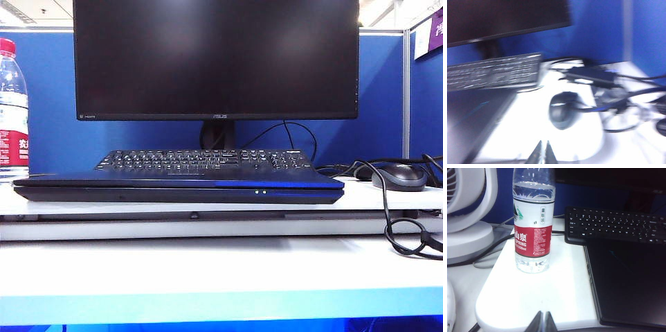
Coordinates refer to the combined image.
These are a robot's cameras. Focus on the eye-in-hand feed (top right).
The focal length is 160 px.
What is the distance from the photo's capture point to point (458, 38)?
1.609 feet

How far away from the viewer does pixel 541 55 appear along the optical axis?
50.3cm

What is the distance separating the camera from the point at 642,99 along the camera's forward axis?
1.223 ft

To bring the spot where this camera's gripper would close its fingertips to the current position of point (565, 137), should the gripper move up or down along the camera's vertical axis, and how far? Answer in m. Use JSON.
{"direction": "down", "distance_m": 0.052}

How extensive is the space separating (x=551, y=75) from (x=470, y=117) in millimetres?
246

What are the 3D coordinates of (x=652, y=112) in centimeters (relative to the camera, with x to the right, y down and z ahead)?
(17.6, 5.8, 29.3)

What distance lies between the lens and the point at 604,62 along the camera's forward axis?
640mm

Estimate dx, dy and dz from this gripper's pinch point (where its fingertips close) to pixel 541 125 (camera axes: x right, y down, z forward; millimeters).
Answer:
(-22, 42, 187)

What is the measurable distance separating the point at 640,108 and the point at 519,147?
235mm

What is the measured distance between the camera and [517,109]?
1.114 feet

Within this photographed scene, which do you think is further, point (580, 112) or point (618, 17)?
point (618, 17)

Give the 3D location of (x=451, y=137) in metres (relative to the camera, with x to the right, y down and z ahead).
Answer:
(-0.183, 0.096, 0.265)

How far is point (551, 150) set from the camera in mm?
84

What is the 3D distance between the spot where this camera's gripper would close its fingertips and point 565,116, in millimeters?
167

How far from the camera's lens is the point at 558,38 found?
24.03 inches

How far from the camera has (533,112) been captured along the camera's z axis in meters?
0.322

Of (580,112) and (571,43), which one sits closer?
(580,112)

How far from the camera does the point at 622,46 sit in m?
0.608

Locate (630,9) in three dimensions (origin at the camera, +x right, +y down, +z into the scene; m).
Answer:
(0.248, -0.248, 0.539)

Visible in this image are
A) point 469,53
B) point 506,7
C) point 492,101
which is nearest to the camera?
point 492,101

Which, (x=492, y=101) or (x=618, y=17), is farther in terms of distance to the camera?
(x=618, y=17)

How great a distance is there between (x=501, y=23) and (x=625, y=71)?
1.436 feet

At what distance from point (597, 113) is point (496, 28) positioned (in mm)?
380

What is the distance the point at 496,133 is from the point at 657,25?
0.445 metres

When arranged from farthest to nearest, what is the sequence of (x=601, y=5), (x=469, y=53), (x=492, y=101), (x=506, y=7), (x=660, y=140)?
(x=469, y=53) > (x=601, y=5) > (x=506, y=7) > (x=492, y=101) > (x=660, y=140)

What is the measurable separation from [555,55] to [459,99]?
37.5cm

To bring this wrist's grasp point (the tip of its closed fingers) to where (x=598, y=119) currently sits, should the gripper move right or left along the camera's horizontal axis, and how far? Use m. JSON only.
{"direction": "right", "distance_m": 0.078}
